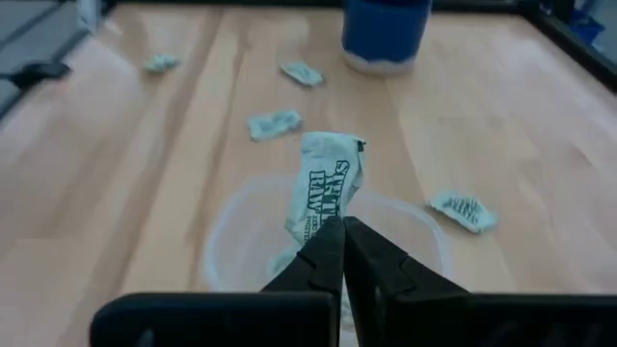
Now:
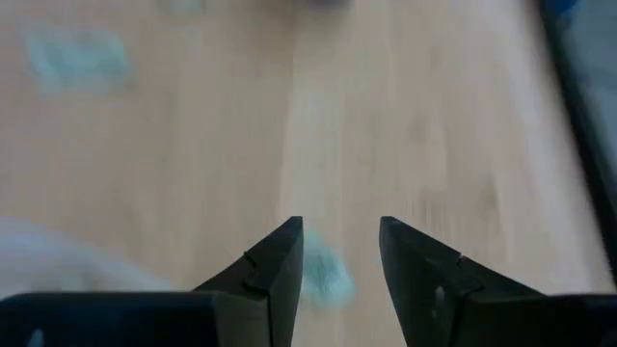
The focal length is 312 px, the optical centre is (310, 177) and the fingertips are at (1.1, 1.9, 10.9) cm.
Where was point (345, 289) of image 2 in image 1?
[492, 222]
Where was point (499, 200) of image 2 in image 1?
[587, 157]
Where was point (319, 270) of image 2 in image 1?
[467, 210]
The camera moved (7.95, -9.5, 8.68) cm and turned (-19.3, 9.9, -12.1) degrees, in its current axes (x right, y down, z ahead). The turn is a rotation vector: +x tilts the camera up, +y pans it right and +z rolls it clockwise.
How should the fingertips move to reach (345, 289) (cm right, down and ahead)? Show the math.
Match in image 1: (492, 222)
Lens distortion: small
With the camera's turn undone = (492, 222) rotated by (19.3, -9.9, 12.1) degrees = (423, 146)
Parallax in y = 146 − 289 = -143 px
Pixels from centre = 146 − 177 = -31 px
Depth = (focal length × move down − pixels from centre × move ahead) / parallax = (312 × (-9.5) − (-31) × 8.68) / (-143) = (-2964 − (-269.08)) / (-143) = -2694.92 / (-143) = 18.8 cm
Right of the camera = (x − centre x) × depth / focal length = (345 − 310) × 18.8 / 312 = 2.1 cm
Down from the camera = (y − centre y) × depth / focal length = (289 − 177) × 18.8 / 312 = 6.7 cm
Offset = (right, down, depth) − fingertips = (2.1, 6.7, 18.8) − (1.1, 1.9, 10.9) = (1.0, 4.8, 7.9) cm
Between the fingers? no
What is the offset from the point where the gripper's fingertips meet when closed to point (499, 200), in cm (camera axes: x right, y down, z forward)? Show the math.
Match in image 1: (587, 157)
Lens distortion: small
With the camera's turn undone = (587, 157) rotated by (19.3, -9.9, 12.1) degrees = (521, 106)
Parallax in y = 106 − 200 = -94 px
Pixels from centre = 106 − 177 = -71 px
Depth = (focal length × move down − pixels from centre × move ahead) / parallax = (312 × (-9.5) − (-71) × 8.68) / (-94) = (-2964 − (-616.28)) / (-94) = -2347.72 / (-94) = 25.0 cm
Right of the camera ≈ 15.4 cm
Down from the camera ≈ 1.8 cm
Offset = (right, down, depth) − fingertips = (15.4, 1.8, 25.0) − (1.1, 1.9, 10.9) = (14.3, -0.1, 14.1) cm
Between the fingers? no
